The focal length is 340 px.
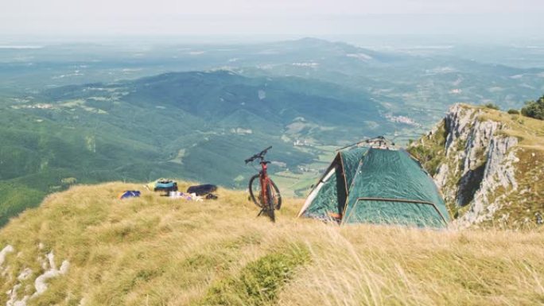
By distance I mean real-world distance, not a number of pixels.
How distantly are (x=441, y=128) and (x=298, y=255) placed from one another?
43.1 m

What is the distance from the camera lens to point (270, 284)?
18.4 feet

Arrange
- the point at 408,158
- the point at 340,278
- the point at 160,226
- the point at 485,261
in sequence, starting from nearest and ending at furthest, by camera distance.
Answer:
the point at 340,278, the point at 485,261, the point at 160,226, the point at 408,158

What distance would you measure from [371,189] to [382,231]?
25.2ft

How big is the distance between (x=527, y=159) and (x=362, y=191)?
11728mm

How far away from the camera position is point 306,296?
14.9 feet

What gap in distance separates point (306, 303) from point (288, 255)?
7.00 feet

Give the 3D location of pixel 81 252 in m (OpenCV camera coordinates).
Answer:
(-6.88, 3.59, 12.27)

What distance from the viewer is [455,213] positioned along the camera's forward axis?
2450 cm

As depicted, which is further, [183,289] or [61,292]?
[61,292]

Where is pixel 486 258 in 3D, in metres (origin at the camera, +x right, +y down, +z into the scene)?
(3.57, 1.76, 5.65)

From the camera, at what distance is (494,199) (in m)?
20.0

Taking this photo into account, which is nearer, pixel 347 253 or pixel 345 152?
pixel 347 253

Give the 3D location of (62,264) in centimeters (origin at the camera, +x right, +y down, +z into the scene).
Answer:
(-757, 402, 1227)

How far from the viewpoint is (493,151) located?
79.5ft

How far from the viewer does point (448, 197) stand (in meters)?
27.8

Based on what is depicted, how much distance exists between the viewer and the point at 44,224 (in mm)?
15000

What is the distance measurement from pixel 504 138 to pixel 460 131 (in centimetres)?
1105

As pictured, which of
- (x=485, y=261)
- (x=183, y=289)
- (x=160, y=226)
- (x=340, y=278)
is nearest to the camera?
(x=340, y=278)

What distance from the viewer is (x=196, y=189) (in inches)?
835

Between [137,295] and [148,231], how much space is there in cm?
559

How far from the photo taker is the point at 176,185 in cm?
2206

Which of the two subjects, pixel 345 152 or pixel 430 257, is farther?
pixel 345 152
